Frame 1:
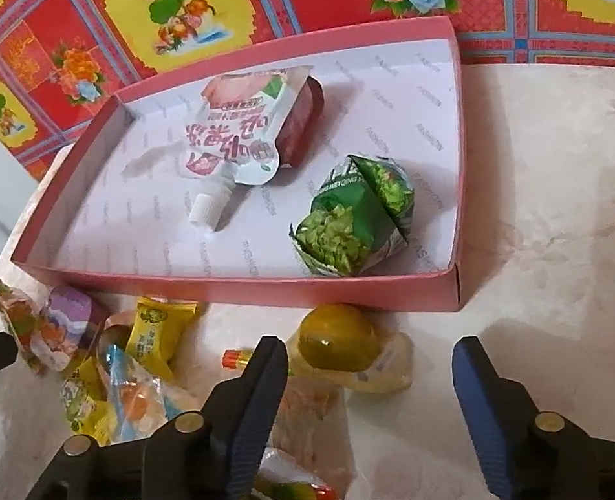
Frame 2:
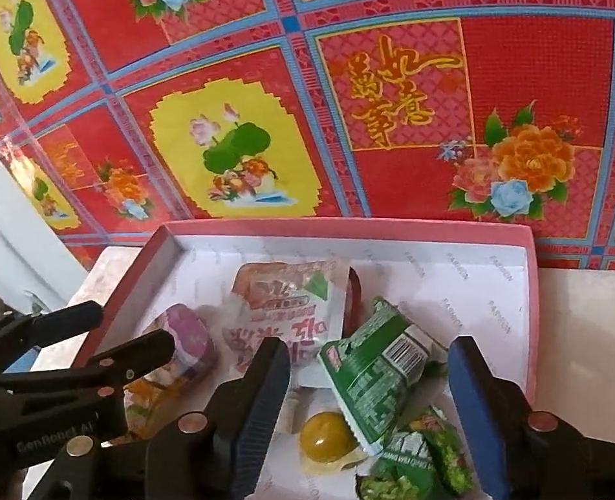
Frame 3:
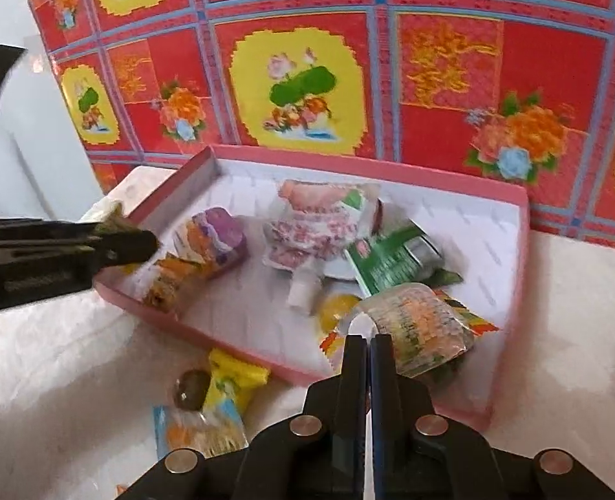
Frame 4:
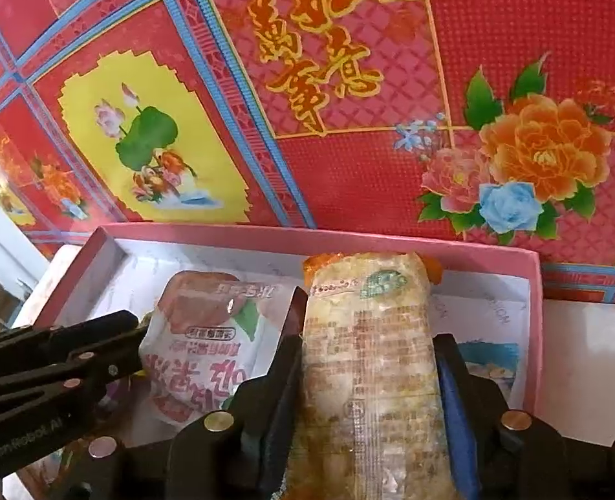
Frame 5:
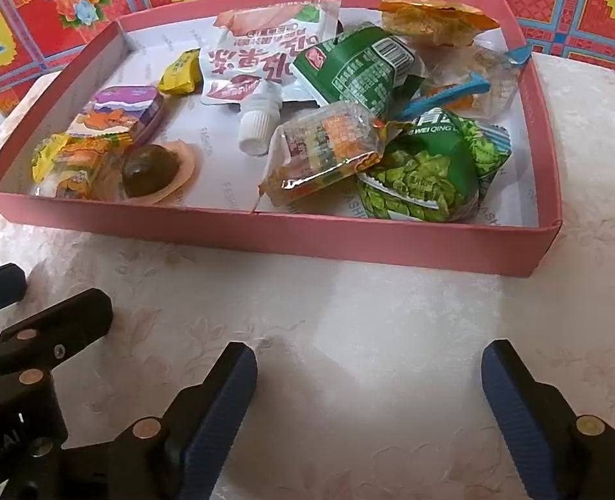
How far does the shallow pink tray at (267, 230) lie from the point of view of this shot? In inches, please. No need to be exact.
5 inches
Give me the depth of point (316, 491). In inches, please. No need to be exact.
4 inches
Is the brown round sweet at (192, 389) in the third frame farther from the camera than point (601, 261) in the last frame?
yes
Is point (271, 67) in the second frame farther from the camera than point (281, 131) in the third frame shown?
no
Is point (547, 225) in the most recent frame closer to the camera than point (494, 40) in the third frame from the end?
yes
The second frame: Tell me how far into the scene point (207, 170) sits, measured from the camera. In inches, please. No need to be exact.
10 inches
